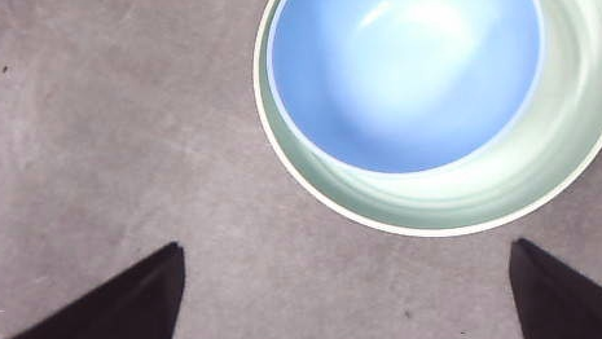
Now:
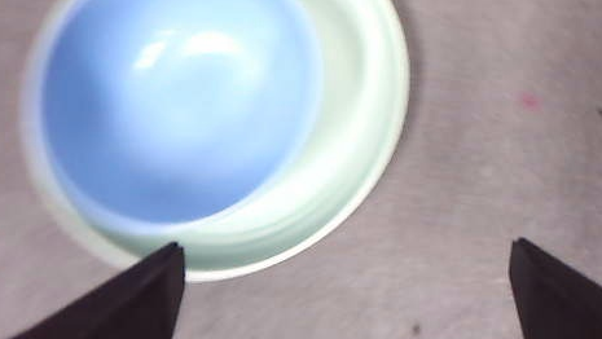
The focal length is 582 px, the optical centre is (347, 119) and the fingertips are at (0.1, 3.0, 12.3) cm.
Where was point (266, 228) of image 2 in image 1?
[442, 201]
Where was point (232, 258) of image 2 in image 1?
[405, 218]
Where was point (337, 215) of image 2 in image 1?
[517, 209]
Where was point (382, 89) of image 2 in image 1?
[591, 96]
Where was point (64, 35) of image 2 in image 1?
out of view
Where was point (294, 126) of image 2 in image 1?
[505, 108]
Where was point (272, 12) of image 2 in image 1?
out of view
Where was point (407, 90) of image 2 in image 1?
out of view
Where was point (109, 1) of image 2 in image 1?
out of view
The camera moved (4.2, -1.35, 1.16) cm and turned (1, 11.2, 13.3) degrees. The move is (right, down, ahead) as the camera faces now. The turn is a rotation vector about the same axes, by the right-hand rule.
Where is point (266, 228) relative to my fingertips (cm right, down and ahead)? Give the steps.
In image 1: (442, 201)
Lens distortion: small
Corrected for the turn = (442, 201) rotated by (-1, -11.2, -13.3) degrees = (346, 199)
Parallax in x = 346 - 266 = 80 px
Pixels from centre = 346 - 347 = -1 px
Depth = (focal length * move right - pixels from centre * move ahead) / parallax = (582 * 4.2 - (-1) * 1.16) / 80 = (2444.4 - (-1.16)) / 80 = 2445.56 / 80 = 30.6 cm
Right of the camera = (x - centre x) * depth / focal length = (266 - 347) * 30.6 / 582 = -4.3 cm
Down from the camera = (y - centre y) * depth / focal length = (228 - 119) * 30.6 / 582 = 5.7 cm
Offset = (right, down, depth) - fingertips = (-4.3, 5.7, 30.6) - (0.1, 3.0, 12.3) = (-4.4, 2.7, 18.3) cm
Would closing now pinch that exact spot? no
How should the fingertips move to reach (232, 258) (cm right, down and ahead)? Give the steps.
In image 1: (405, 218)
Lens distortion: small
Corrected for the turn = (405, 218) rotated by (-1, -11.2, -13.3) degrees = (314, 225)
Parallax in x = 314 - 232 = 82 px
Pixels from centre = 314 - 347 = -33 px
Depth = (focal length * move right - pixels from centre * move ahead) / parallax = (582 * 4.2 - (-33) * 1.16) / 82 = (2444.4 - (-38.28)) / 82 = 2482.68 / 82 = 30.3 cm
Right of the camera = (x - centre x) * depth / focal length = (232 - 347) * 30.3 / 582 = -6.0 cm
Down from the camera = (y - centre y) * depth / focal length = (258 - 119) * 30.3 / 582 = 7.2 cm
Offset = (right, down, depth) - fingertips = (-6.0, 7.2, 30.3) - (0.1, 3.0, 12.3) = (-6.1, 4.2, 18.0) cm
Would closing now pinch that exact spot? no
